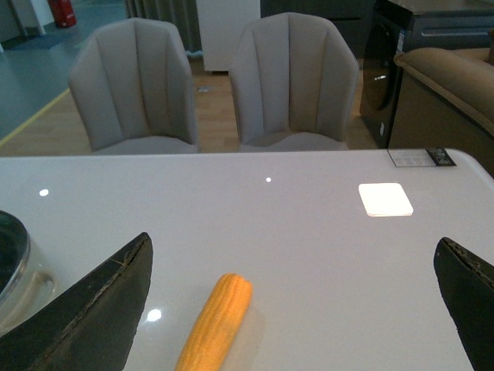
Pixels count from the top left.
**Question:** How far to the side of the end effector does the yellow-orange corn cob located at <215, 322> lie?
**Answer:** 2.5 in left

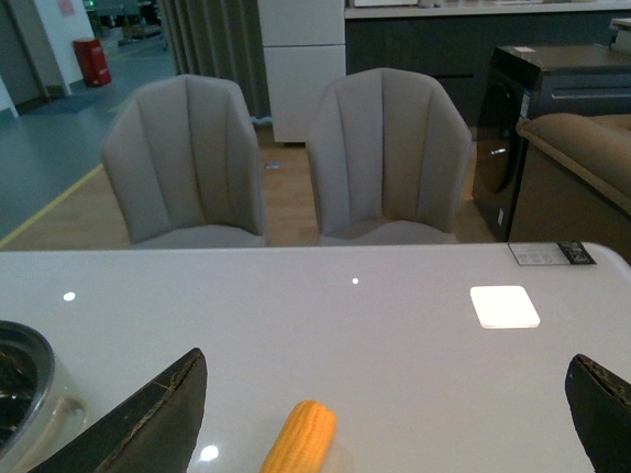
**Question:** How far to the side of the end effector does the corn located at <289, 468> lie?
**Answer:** 2.4 in left

